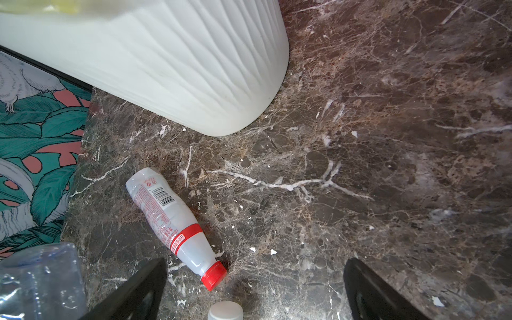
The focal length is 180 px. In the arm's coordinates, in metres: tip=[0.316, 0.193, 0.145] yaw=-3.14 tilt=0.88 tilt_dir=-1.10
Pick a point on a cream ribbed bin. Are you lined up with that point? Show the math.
Cream ribbed bin: at (166, 69)
Going straight down, the gripper lands at: (309, 243)
Gap right in the image ≈ -0.078 m
Gap up in the image ≈ 0.137 m
Image right, in the arm's axes = (cos(yaw), sin(yaw)) = (cos(-3.14), sin(-3.14)) = (-1.000, -0.002)
Image up, in the arm's axes = (-sin(yaw), cos(yaw)) = (0.002, -1.000)
Move = gap right × image right + gap up × image up = -0.078 × (-1.000, -0.002) + 0.137 × (0.002, -1.000) = (0.078, -0.137) m
New position = tip + move = (0.316, 0.193) + (0.078, -0.137) = (0.394, 0.056) m
Distance to move = √(0.078² + (-0.137)²) = 0.158 m
Lined up (within 0.02 m)? 0.158 ≥ 0.02, so no
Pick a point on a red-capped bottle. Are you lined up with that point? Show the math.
Red-capped bottle: at (171, 218)
Going straight down, the gripper lands at: (309, 243)
Gap right in the image ≈ -0.169 m
Gap up in the image ≈ 0.024 m
Image right, in the arm's axes = (cos(yaw), sin(yaw)) = (cos(-3.14), sin(-3.14)) = (-1.000, -0.002)
Image up, in the arm's axes = (-sin(yaw), cos(yaw)) = (0.002, -1.000)
Move = gap right × image right + gap up × image up = -0.169 × (-1.000, -0.002) + 0.024 × (0.002, -1.000) = (0.169, -0.024) m
New position = tip + move = (0.316, 0.193) + (0.169, -0.024) = (0.485, 0.169) m
Distance to move = √(0.169² + (-0.024)²) = 0.171 m
Lined up (within 0.02 m)? 0.171 ≥ 0.02, so no
